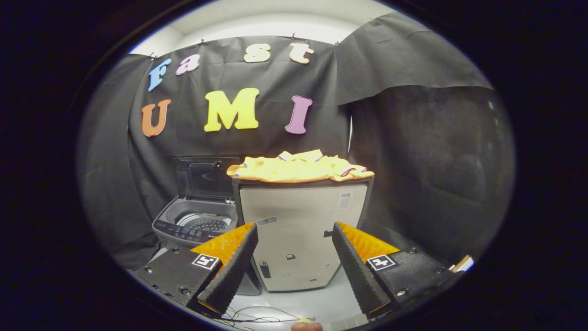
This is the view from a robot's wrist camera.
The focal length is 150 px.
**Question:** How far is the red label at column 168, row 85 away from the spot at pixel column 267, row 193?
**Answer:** I'd need a view that shows the red label, and this one doesn't.

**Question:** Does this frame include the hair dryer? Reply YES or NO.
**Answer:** NO

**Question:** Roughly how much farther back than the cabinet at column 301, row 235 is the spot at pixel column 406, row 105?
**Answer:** 15 centimetres, approximately.

